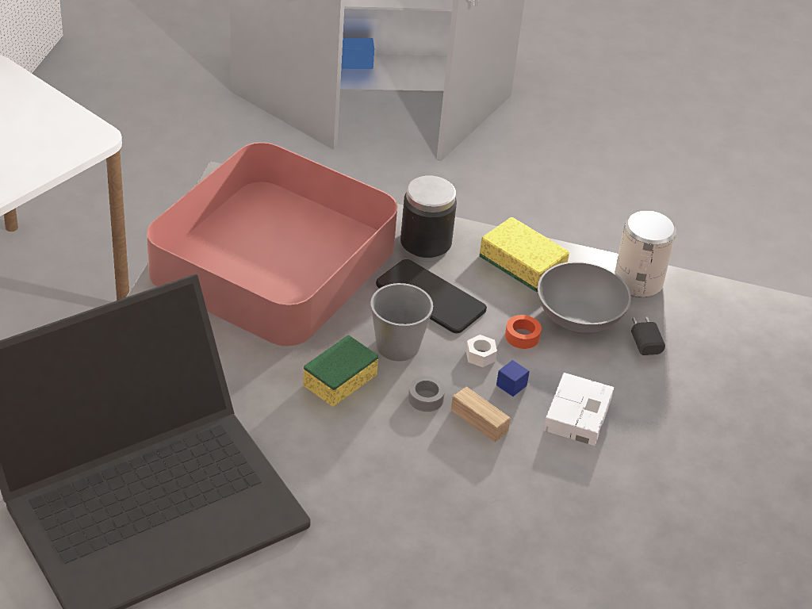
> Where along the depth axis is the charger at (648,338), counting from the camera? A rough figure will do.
Roughly 218 centimeters from the viewpoint.
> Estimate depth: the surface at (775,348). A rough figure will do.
Roughly 222 centimeters.
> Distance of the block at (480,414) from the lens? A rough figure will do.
Approximately 204 centimeters.
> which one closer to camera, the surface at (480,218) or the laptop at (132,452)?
The laptop at (132,452) is the nearer one.
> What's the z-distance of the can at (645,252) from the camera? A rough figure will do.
Somewhere near 221 centimeters.
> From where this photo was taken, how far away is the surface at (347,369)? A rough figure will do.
That's 207 centimeters.
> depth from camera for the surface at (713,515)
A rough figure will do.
Somewhere near 198 centimeters.
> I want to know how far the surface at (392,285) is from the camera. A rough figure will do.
It's about 214 centimeters away.
